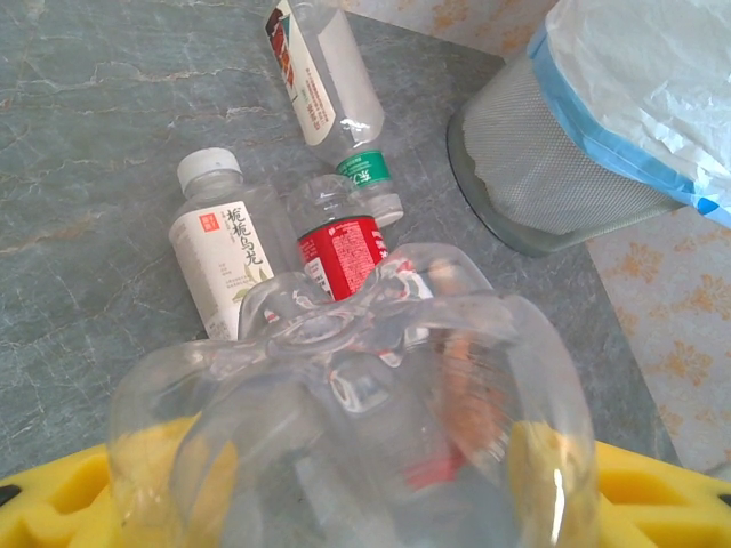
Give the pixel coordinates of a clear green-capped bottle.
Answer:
(320,69)

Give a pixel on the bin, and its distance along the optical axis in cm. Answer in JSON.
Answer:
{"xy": [594, 137], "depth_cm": 35.3}

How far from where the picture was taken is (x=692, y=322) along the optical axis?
574mm

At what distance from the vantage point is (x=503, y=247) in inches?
19.84

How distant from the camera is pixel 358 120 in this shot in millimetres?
361

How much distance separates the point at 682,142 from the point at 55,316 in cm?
42.6

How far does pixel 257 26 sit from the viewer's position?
1.349ft

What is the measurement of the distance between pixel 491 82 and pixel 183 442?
0.511 m

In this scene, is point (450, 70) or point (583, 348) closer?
point (583, 348)

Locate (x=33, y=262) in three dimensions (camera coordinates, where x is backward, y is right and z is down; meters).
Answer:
(-0.249, -0.183, -0.007)

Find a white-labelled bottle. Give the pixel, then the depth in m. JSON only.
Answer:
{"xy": [223, 257], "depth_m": 0.261}

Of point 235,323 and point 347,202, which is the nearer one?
point 235,323

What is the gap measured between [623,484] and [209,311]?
0.235 m

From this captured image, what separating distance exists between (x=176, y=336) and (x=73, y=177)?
0.385 feet

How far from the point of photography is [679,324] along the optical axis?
0.586 meters

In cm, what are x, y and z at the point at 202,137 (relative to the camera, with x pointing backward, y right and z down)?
(-33.8, -11.9, -10.4)

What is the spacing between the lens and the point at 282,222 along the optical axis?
0.295 m

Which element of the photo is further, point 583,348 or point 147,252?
point 583,348

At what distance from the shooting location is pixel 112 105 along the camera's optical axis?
307 millimetres

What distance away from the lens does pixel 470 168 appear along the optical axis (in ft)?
1.599

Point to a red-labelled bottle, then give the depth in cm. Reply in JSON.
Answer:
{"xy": [343, 246], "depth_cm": 30.5}
